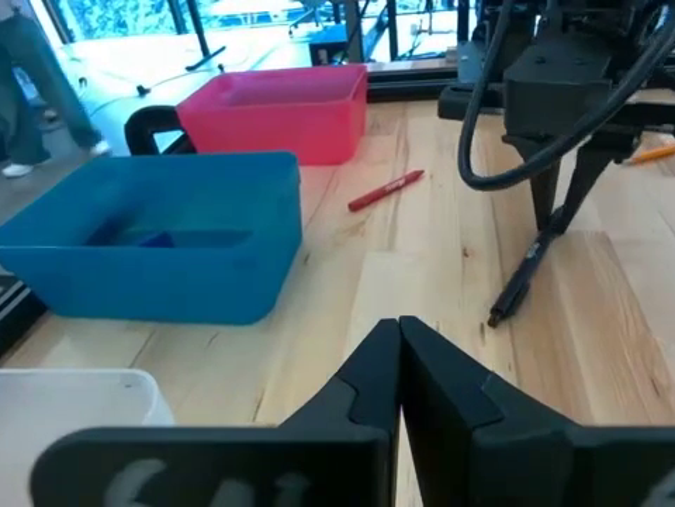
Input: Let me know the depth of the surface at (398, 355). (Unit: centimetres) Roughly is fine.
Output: Roughly 8 centimetres from the viewpoint.
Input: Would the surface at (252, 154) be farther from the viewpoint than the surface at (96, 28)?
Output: No
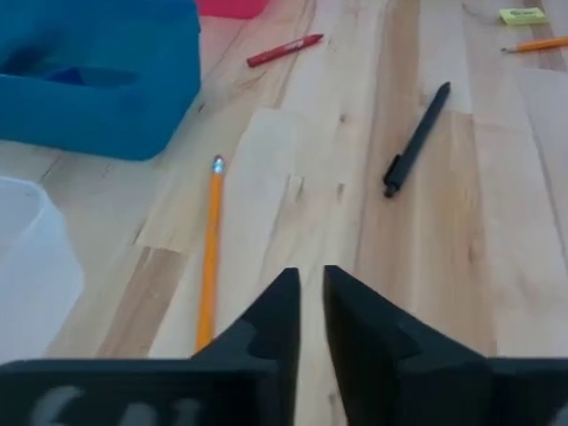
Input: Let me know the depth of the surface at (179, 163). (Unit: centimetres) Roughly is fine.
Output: Roughly 28 centimetres from the viewpoint.
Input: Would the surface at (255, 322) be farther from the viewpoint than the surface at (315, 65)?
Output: No
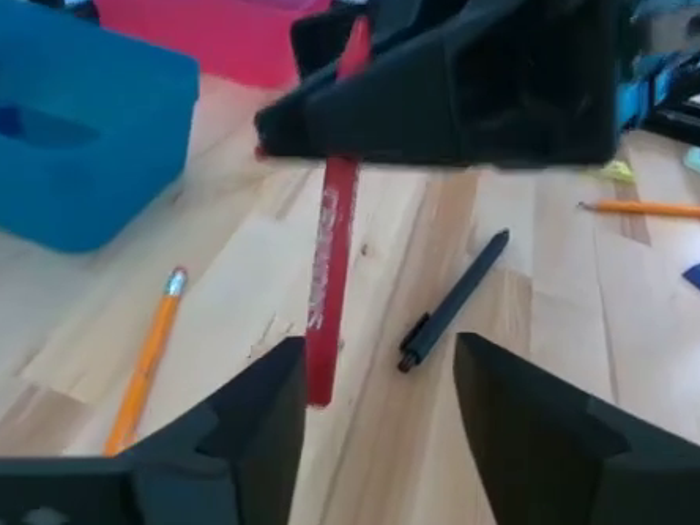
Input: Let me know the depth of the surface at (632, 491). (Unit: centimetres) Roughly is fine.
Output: Roughly 5 centimetres from the viewpoint.
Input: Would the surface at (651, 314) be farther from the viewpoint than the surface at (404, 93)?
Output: Yes
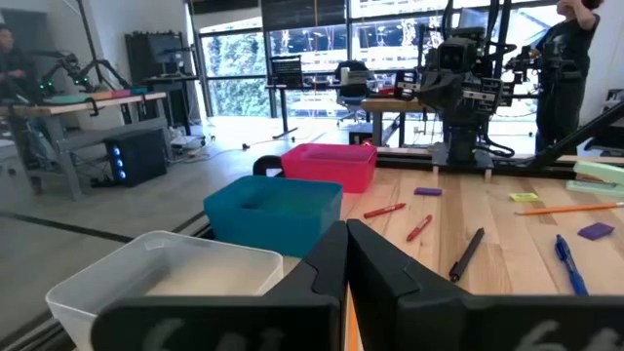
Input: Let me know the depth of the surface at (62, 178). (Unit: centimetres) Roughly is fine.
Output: Roughly 319 centimetres from the viewpoint.
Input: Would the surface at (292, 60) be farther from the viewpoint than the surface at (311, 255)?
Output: Yes
